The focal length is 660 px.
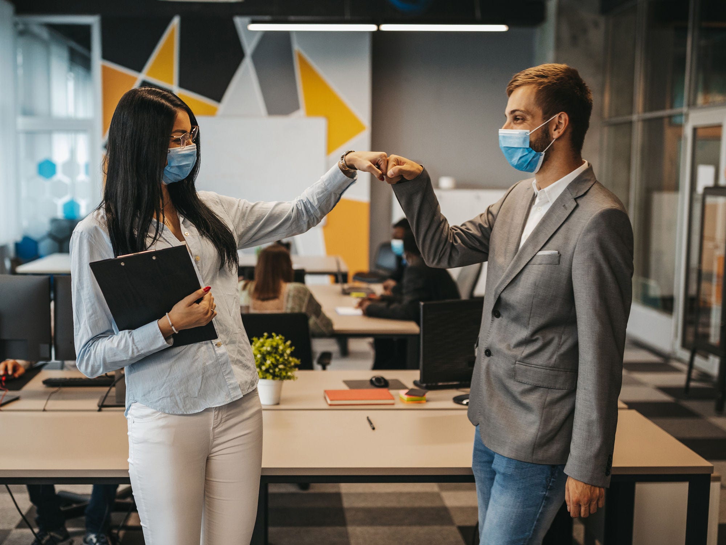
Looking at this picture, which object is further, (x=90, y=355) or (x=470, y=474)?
(x=470, y=474)

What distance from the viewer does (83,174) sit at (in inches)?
307

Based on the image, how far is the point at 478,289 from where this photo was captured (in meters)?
7.88

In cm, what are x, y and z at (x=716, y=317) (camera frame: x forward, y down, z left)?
(516, 35, -276)

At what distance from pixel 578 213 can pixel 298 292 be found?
7.91 feet

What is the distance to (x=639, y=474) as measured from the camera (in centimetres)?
197

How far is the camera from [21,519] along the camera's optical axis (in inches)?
117

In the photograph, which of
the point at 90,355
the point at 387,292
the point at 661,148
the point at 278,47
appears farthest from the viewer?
the point at 278,47

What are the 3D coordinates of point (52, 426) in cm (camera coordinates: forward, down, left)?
(226, 53, 106)

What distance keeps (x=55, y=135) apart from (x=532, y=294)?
7595mm

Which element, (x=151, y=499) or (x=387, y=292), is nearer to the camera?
(x=151, y=499)

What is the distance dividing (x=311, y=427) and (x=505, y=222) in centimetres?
104

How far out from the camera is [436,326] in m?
2.61

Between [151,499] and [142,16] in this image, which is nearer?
[151,499]

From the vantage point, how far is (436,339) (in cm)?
263

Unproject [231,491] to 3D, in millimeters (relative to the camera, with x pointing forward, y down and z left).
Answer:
(1554, 514, 310)

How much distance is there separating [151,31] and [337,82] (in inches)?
85.4

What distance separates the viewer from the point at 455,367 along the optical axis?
106 inches

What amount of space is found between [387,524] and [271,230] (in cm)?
176

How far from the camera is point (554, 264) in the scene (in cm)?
145

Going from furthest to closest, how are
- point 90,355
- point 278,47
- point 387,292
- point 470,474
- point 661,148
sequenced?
point 278,47 → point 661,148 → point 387,292 → point 470,474 → point 90,355

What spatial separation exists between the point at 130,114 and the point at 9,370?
1.80 m

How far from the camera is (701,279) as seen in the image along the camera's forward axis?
203 inches
